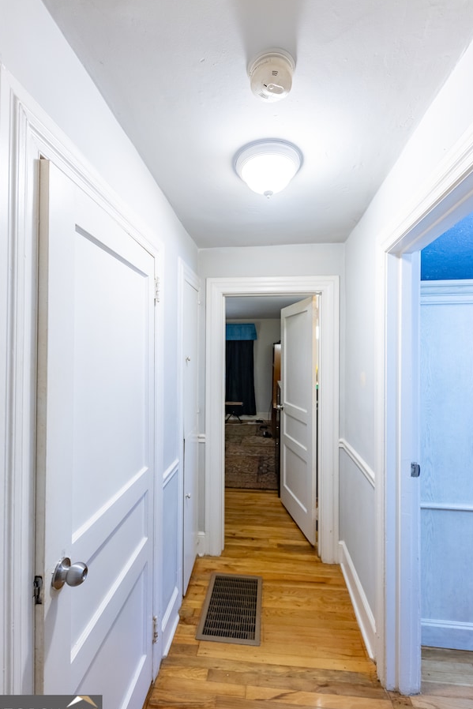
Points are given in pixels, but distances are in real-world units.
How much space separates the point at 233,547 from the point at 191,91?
271 centimetres

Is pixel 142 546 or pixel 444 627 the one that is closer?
pixel 142 546

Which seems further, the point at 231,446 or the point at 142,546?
the point at 231,446

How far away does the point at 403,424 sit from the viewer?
1357 mm

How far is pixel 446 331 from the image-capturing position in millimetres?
1635

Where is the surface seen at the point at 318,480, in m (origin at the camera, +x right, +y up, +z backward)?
(0.61, -0.93, -2.32)

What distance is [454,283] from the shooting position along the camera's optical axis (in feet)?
5.27

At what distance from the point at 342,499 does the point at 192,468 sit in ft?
3.48

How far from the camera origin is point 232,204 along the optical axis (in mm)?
1668

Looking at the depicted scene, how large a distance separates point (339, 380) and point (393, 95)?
5.38 ft

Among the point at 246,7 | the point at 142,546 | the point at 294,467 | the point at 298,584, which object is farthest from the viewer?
the point at 294,467

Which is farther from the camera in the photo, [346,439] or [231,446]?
[231,446]

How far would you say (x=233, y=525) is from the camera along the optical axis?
276 centimetres

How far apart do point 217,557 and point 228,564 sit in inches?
4.6

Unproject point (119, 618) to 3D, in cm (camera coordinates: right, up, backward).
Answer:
(-40, -90, -109)

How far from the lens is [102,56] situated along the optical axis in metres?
0.84

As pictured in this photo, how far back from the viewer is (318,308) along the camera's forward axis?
231 cm

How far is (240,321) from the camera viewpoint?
526 centimetres

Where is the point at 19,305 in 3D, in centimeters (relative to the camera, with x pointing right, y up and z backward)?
(-43, 10, -63)

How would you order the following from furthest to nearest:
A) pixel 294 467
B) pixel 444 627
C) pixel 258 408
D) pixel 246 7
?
pixel 258 408
pixel 294 467
pixel 444 627
pixel 246 7

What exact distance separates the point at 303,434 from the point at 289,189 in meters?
1.87

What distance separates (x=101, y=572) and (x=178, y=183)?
155 cm

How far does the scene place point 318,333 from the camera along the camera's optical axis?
2.33 meters
